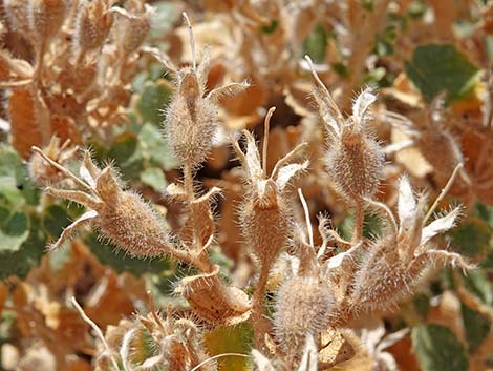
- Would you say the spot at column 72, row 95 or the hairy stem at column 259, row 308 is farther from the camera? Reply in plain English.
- the spot at column 72, row 95
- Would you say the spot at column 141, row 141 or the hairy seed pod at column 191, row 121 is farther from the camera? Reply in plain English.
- the spot at column 141, row 141
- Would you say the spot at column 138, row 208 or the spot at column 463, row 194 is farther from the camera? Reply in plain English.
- the spot at column 463, row 194
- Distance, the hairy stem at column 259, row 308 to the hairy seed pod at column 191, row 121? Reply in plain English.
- roughly 3.8 cm
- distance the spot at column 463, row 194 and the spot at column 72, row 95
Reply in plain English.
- Straight line: 9.5 cm.
